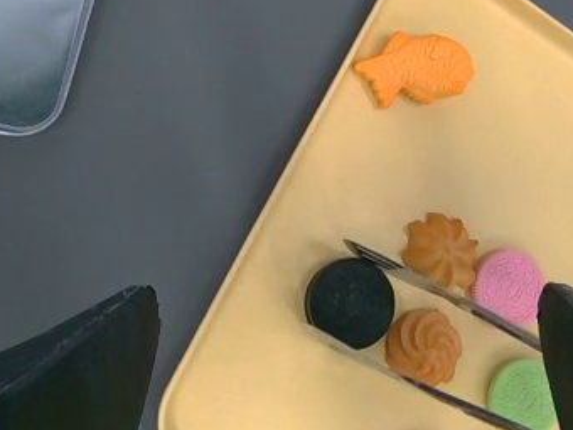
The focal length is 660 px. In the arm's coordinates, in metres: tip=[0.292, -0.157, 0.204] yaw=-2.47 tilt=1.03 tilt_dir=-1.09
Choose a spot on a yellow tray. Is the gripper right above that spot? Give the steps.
Yellow tray: at (560, 157)
Going straight down, the gripper lands at: (241, 301)
Error right in the picture ≈ 0.183 m
Error up in the picture ≈ 0.082 m
Picture right, in the arm's axes = (cos(yaw), sin(yaw)) = (cos(-2.47), sin(-2.47)) = (-0.783, -0.622)
Picture up, in the arm's axes = (-sin(yaw), cos(yaw)) = (0.622, -0.783)
Move = error right · picture right + error up · picture up = 0.183 · (-0.783, -0.622) + 0.082 · (0.622, -0.783) = (-0.092, -0.178) m
Target = tip + move = (0.292, -0.157) + (-0.092, -0.178) = (0.200, -0.335) m
Distance to move = √((-0.092)² + (-0.178)²) = 0.200 m
Lined up (within 0.02 m)? 0.200 ≥ 0.02, so no
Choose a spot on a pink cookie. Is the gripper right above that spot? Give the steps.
Pink cookie: at (508, 287)
Going straight down, the gripper lands at: (241, 301)
Error right in the picture ≈ 0.145 m
Error up in the picture ≈ 0.007 m
Picture right, in the arm's axes = (cos(yaw), sin(yaw)) = (cos(-2.47), sin(-2.47)) = (-0.783, -0.622)
Picture up, in the arm's axes = (-sin(yaw), cos(yaw)) = (0.622, -0.783)
Move = error right · picture right + error up · picture up = 0.145 · (-0.783, -0.622) + 0.007 · (0.622, -0.783) = (-0.109, -0.096) m
Target = tip + move = (0.292, -0.157) + (-0.109, -0.096) = (0.183, -0.253) m
Distance to move = √((-0.109)² + (-0.096)²) = 0.145 m
Lined up (within 0.02 m)? 0.145 ≥ 0.02, so no
